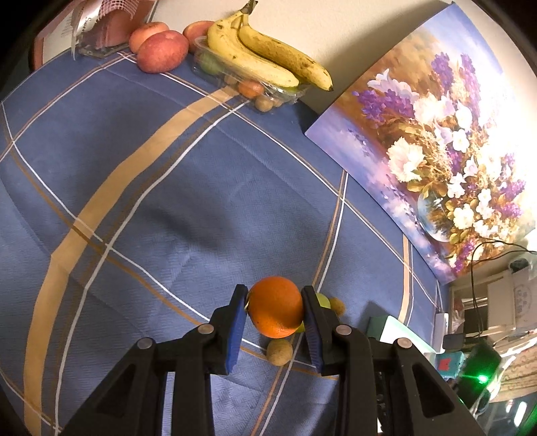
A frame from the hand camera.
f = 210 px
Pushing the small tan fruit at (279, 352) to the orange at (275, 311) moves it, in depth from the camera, closer
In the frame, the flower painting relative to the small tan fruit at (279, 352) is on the right.
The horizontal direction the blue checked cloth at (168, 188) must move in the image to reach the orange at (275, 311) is right.
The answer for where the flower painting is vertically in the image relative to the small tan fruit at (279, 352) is up.
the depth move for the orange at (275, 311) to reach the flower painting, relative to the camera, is farther
